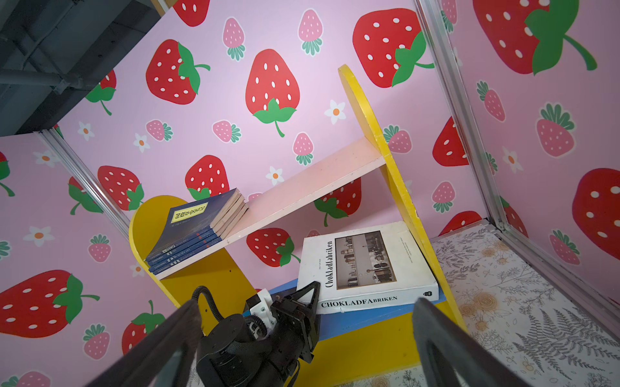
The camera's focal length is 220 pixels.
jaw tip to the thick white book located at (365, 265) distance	386 mm.
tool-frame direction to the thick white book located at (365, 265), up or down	Down.
